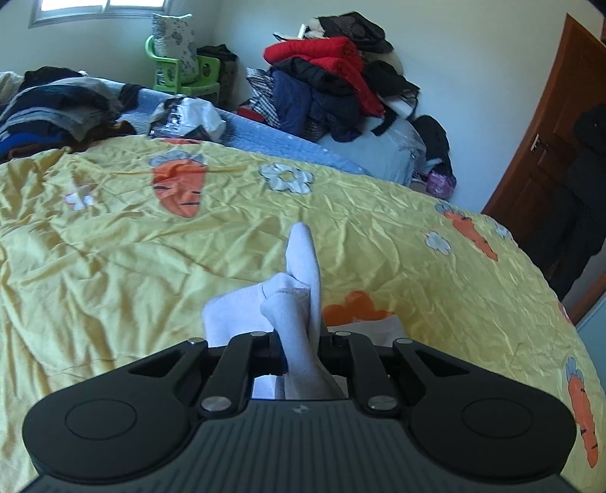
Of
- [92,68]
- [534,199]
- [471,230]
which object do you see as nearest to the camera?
[471,230]

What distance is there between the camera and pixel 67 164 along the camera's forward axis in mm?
325

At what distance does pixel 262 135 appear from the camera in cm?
61.6

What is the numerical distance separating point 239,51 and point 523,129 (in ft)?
7.44

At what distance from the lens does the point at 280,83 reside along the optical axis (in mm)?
1197

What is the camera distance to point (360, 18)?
3.749ft

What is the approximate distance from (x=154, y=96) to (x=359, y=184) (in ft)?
2.25

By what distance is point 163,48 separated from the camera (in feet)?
4.27

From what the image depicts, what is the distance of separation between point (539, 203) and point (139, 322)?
234.2 centimetres

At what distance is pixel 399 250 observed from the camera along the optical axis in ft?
1.34

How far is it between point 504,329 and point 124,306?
48.9 cm

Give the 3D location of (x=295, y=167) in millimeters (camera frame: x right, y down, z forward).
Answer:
(-8, -162, 524)

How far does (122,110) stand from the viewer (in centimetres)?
69.0

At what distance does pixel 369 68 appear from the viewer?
1.24 metres

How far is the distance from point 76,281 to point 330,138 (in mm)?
1387

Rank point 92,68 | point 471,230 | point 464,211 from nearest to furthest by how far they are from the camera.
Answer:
point 471,230 < point 464,211 < point 92,68

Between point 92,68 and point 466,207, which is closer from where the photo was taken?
point 92,68

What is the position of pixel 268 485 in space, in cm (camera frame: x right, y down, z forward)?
(-0.6, 4.1, 3.7)

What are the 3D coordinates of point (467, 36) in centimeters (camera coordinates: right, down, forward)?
(108.6, -139.9, 118.9)

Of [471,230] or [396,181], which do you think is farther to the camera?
[396,181]

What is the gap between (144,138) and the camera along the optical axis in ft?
1.50

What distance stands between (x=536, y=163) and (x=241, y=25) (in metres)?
2.52

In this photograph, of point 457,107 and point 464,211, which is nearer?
point 464,211
